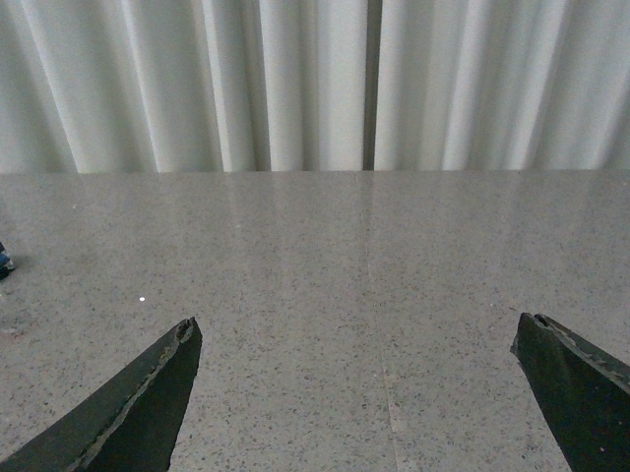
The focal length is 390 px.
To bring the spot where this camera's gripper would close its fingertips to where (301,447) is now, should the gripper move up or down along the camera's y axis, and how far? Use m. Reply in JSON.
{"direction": "down", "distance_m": 0.107}

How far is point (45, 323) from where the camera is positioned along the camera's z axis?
13.49 inches

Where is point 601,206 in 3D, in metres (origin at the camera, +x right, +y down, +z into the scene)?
(0.397, -0.047, 0.538)

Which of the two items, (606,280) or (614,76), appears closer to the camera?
(606,280)

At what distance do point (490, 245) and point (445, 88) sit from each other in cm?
30.5

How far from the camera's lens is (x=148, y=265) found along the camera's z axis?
0.420 m

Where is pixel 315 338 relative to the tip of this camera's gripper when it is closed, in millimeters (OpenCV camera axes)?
(-8, 59, 224)

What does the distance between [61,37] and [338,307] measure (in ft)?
1.943

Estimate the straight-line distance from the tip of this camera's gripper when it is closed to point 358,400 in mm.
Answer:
195

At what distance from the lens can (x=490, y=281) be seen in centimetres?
39.1

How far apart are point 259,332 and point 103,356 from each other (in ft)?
0.404

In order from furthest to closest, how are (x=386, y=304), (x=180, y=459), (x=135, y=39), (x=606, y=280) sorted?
1. (x=135, y=39)
2. (x=606, y=280)
3. (x=386, y=304)
4. (x=180, y=459)

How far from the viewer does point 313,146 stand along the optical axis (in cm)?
70.1

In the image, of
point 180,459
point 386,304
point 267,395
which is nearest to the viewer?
point 180,459

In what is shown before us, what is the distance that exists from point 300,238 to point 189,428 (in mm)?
256

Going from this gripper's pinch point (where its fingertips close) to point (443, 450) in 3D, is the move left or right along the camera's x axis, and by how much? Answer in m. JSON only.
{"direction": "right", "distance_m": 0.071}

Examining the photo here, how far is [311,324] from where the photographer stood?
1.110ft

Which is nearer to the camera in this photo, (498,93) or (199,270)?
(199,270)

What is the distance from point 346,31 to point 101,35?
38.6 cm

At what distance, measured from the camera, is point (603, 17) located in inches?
22.51

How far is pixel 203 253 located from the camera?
44.0cm

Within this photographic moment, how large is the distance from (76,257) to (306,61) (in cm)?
44.1

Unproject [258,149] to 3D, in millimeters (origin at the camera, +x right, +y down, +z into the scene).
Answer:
(-103, -164, 708)

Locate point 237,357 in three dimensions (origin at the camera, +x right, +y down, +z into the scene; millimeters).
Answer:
(-61, 92, 307)

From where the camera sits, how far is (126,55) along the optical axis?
2.021 feet

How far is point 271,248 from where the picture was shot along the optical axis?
45.0 cm

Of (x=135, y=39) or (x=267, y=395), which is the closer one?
(x=267, y=395)
